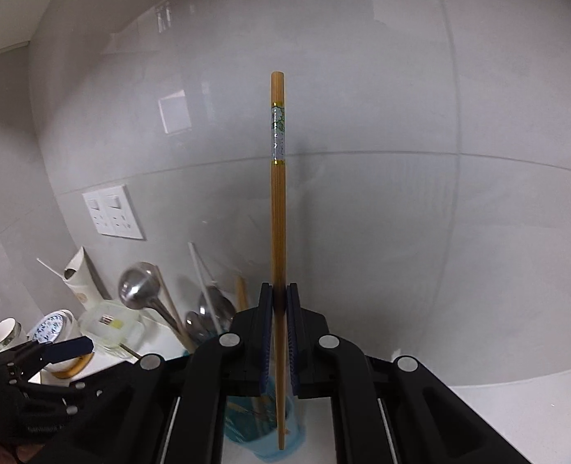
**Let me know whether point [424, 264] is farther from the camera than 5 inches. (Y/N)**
Y

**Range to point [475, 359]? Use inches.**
Approximately 9.0 inches

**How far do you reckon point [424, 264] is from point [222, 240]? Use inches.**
Approximately 8.2 inches

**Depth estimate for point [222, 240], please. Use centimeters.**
Approximately 27.6 centimeters

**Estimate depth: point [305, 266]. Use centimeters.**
Approximately 25.1 centimeters

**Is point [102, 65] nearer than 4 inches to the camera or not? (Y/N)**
N

